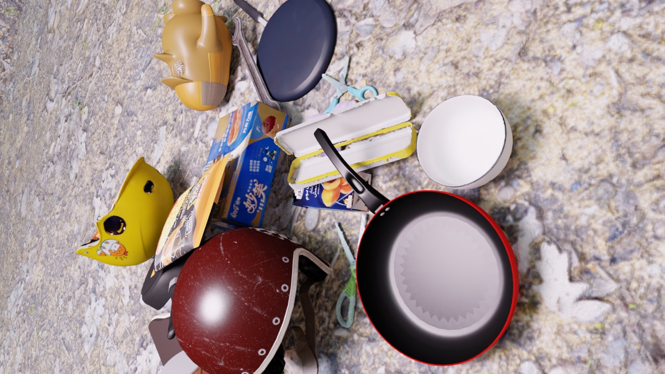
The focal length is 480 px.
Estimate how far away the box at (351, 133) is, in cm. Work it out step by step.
Endpoints: (287, 176), (416, 133)
True size ≈ 19.5 cm
Apparent size = sqrt((416 - 287)^2 + (176 - 133)^2) = 136 px
Depth = focal length * true size / apparent size = 480 * 19.5 / 136 = 68.8 cm
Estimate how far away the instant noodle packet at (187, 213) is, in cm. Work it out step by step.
Endpoints: (228, 154), (156, 270)
True size ≈ 22.4 cm
Apparent size = sqrt((228 - 156)^2 + (270 - 154)^2) = 137 px
Depth = focal length * true size / apparent size = 480 * 22.4 / 137 = 78.5 cm
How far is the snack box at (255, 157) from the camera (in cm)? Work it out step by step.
Endpoints: (258, 102), (226, 224)
True size ≈ 21.9 cm
Apparent size = sqrt((258 - 226)^2 + (224 - 102)^2) = 126 px
Depth = focal length * true size / apparent size = 480 * 21.9 / 126 = 83.4 cm
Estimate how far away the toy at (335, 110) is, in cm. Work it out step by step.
Endpoints: (360, 101), (322, 156)
True size ≈ 10.5 cm
Apparent size = sqrt((360 - 322)^2 + (156 - 101)^2) = 67 px
Depth = focal length * true size / apparent size = 480 * 10.5 / 67 = 75.2 cm
